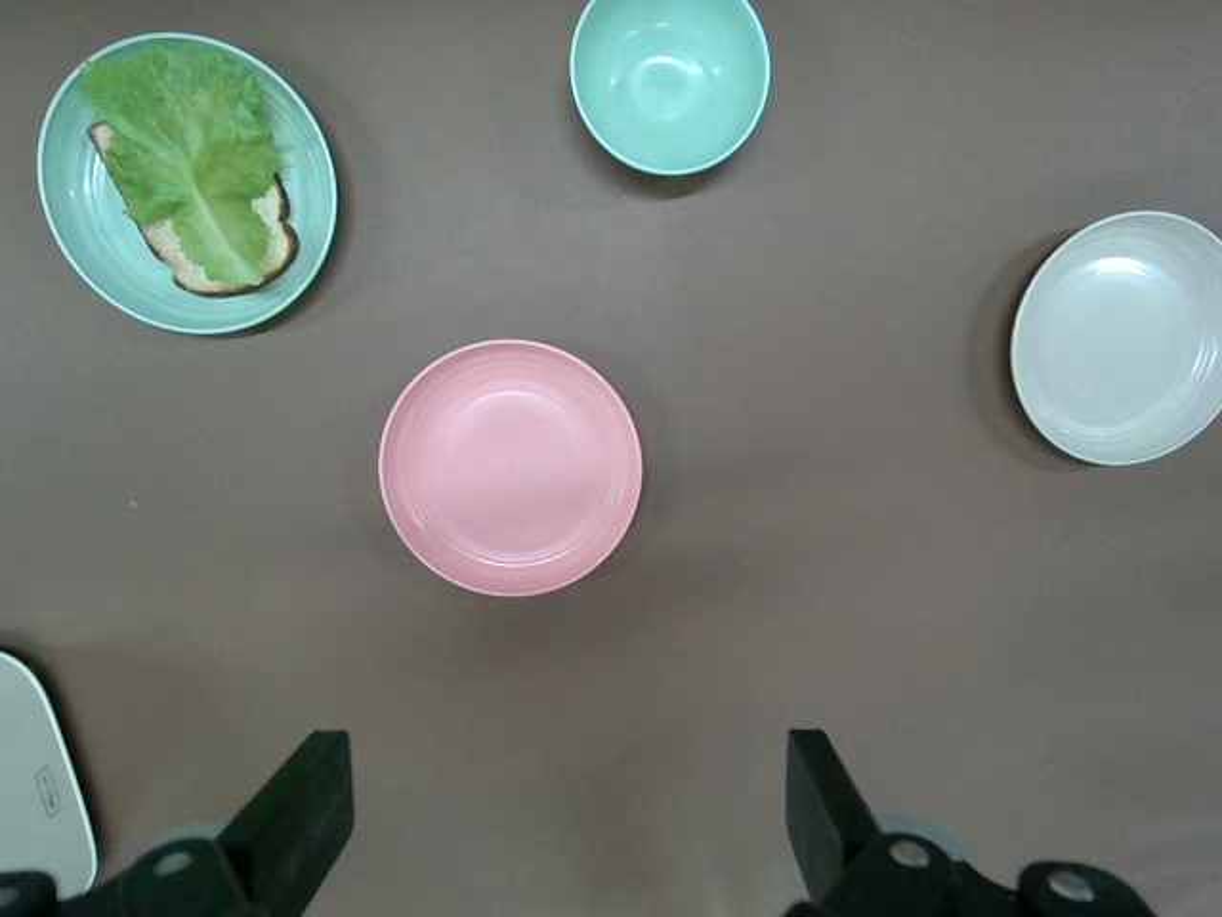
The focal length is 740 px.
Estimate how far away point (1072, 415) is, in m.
0.596
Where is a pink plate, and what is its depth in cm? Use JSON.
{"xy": [508, 467], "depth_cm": 58.2}
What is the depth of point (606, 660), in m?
0.616
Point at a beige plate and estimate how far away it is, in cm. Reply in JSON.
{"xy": [1121, 337], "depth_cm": 58.9}
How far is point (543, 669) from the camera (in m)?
0.614
